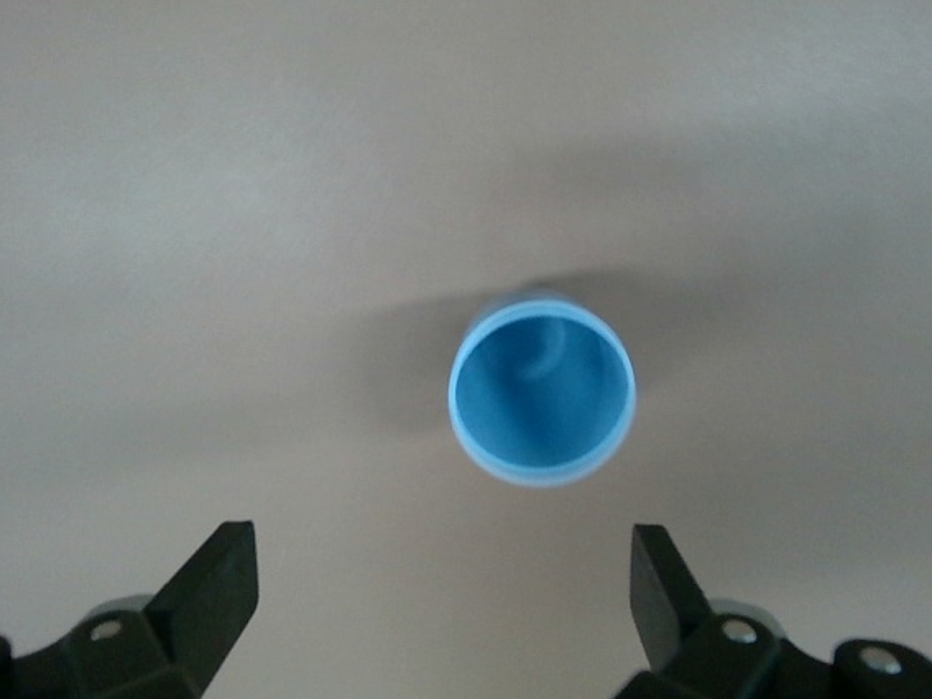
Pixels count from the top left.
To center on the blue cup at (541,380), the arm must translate right.
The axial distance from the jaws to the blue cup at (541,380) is 19.4 cm.
